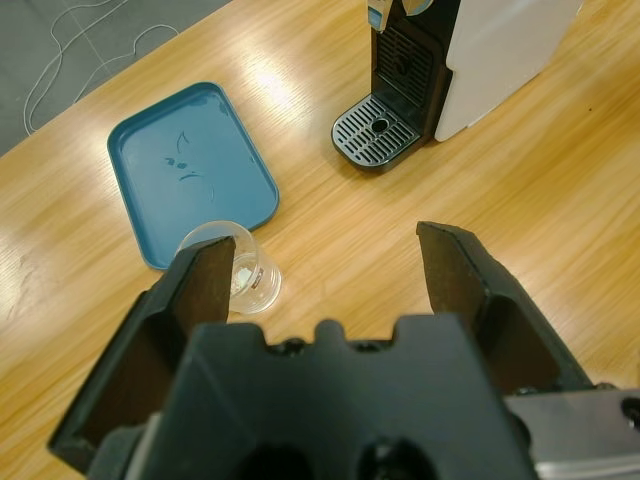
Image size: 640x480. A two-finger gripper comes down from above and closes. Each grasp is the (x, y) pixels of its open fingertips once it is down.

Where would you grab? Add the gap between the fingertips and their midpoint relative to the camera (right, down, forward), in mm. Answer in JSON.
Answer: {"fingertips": [[238, 144], [258, 134]], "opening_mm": 28, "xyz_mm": [-98, -151, 374]}

